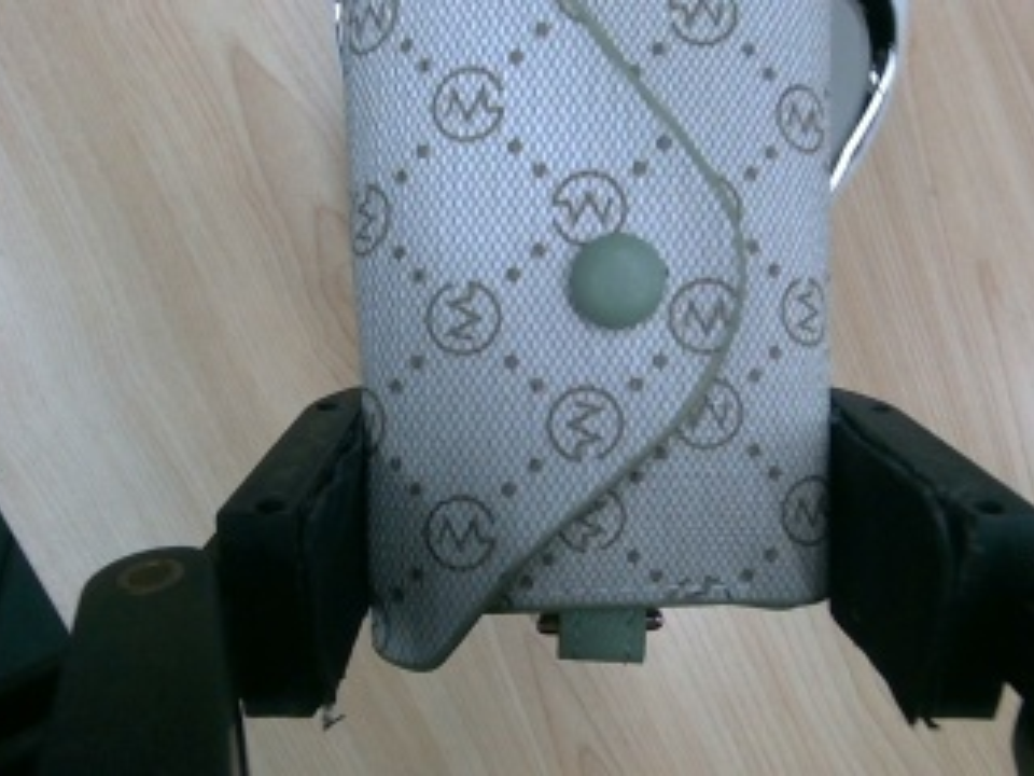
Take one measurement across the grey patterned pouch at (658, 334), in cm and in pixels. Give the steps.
True size ≈ 5.0 cm
Edge pixels: (363, 334), (825, 334)
Size in the image = 825 − 363 = 462 px
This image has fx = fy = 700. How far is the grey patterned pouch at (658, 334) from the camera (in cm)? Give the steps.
Depth = focal length × true size ÷ size in the image = 700 × 5.0 ÷ 462 = 7.6 cm
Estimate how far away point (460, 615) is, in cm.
7.5
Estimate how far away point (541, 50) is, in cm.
6.9
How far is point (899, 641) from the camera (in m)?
0.072
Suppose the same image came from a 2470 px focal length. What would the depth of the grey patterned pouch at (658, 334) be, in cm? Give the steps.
Depth = focal length × true size ÷ size in the image = 2470 × 5.0 ÷ 462 = 26.7 cm
